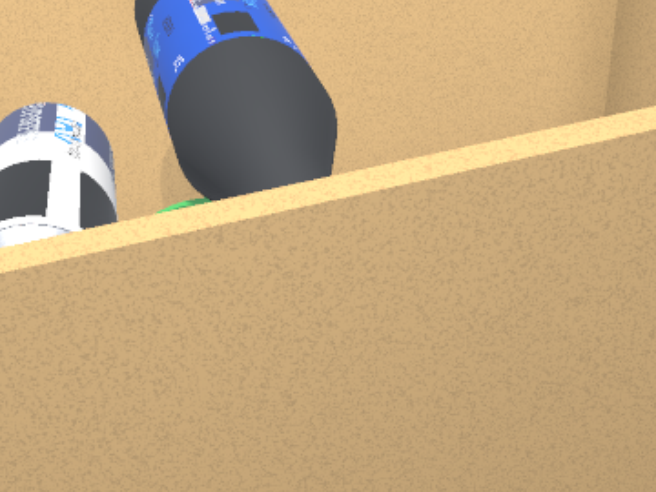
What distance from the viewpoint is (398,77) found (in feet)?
1.797

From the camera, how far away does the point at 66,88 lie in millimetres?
497

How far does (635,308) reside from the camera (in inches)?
10.71

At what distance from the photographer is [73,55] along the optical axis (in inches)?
19.21

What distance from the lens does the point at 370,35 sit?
52.8 centimetres

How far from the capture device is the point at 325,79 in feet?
1.757

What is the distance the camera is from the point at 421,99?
1.839 feet
